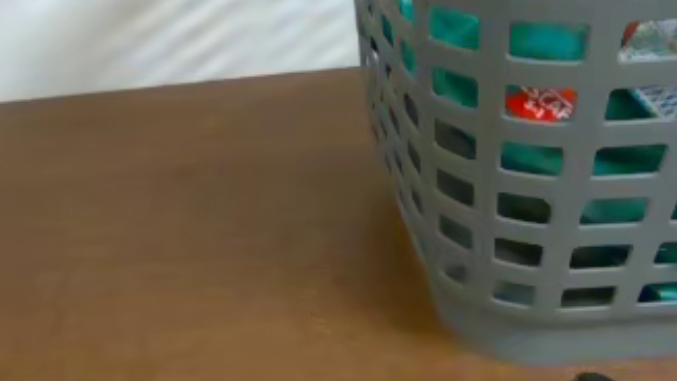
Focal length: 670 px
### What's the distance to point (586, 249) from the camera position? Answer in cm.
29.1 centimeters.

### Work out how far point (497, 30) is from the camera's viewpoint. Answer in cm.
The depth is 23.1 centimeters.

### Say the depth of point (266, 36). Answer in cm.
I'd estimate 60.1 centimeters.

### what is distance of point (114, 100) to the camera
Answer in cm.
The depth is 58.4 centimeters.

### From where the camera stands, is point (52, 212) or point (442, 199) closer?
That's point (442, 199).

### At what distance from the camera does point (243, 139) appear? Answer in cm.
Around 51.6 centimeters.

